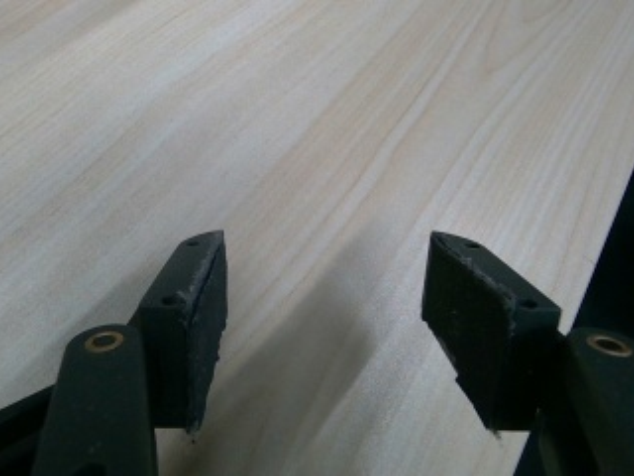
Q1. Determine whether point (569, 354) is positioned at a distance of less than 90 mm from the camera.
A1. Yes

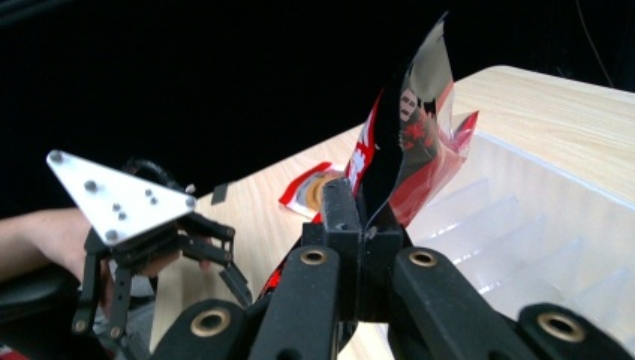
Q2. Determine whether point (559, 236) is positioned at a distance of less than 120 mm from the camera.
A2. No

